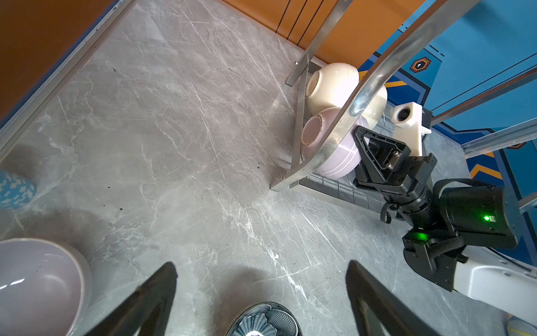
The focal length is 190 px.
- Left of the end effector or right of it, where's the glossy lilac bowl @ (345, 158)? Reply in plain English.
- The lateral correction needed for the glossy lilac bowl @ (345, 158) is to the right.
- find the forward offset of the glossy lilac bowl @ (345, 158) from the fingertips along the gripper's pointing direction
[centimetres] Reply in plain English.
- Along the gripper's pointing direction, the glossy lilac bowl @ (345, 158) lies ahead of the fingertips by 19.5 cm.
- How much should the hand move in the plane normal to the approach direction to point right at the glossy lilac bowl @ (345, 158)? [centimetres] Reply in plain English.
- To center the glossy lilac bowl @ (345, 158) on the tool axis, the gripper moves 12.5 cm right and 3.1 cm down.
